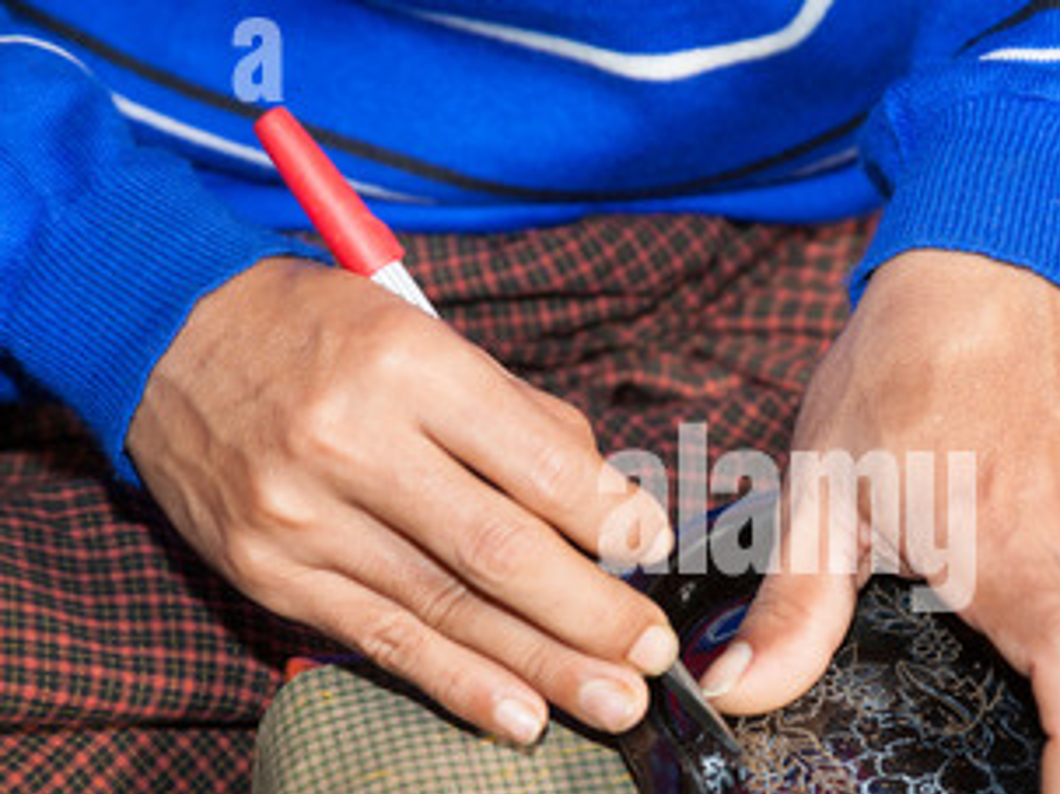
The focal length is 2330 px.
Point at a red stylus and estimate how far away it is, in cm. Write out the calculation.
Location: (337, 208)
Edges: (264, 113), (428, 313)
Apparent span = √((428 − 264)² + (313 − 113)²) = 259 px
Physical span ≈ 7.2 cm
Depth = focal length × physical span ÷ apparent span = 2330 × 7.2 ÷ 259 = 64.8 cm
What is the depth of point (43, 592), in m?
0.702
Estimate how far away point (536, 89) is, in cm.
75.6
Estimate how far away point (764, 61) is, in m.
0.754
